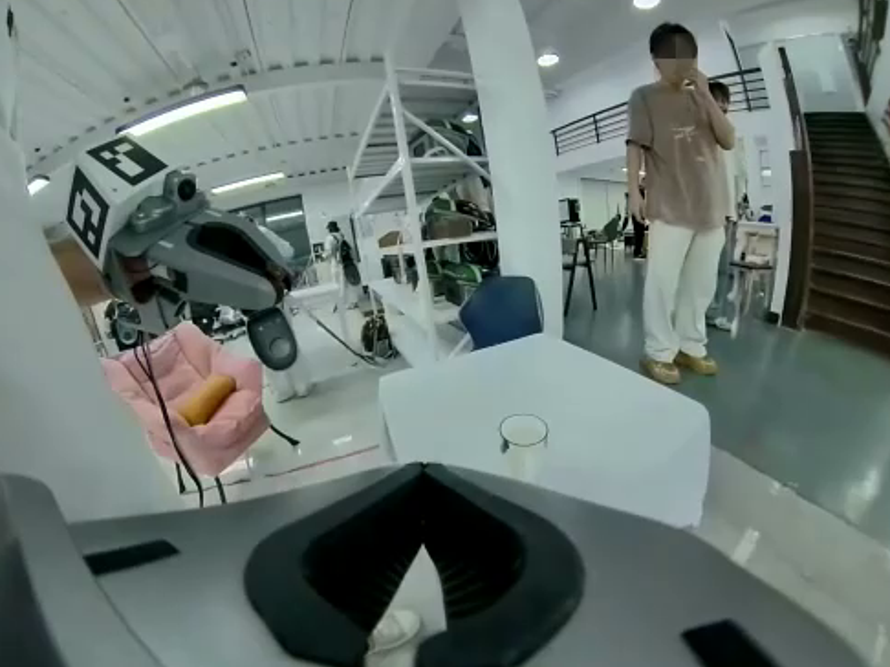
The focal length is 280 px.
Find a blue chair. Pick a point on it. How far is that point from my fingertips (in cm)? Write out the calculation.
Where the fingertips would meet: pixel (416, 464), depth ~ 10.7 cm
Blue chair: pixel (500, 312), depth ~ 131.4 cm
Ahead = object depth - fingertip depth = 131.4 - 10.7 = 120.7 cm
Right of the fingertips ~ 33.1 cm
Down from the fingertips ~ -15.7 cm
Distance = sqrt(ahead**2 + right**2 + down**2) = sqrt(120.7**2 + 33.1**2 + (-15.7)**2) = 126.1 cm
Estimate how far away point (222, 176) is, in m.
3.995
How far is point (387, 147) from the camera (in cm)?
210.8
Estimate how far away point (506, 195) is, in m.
1.300
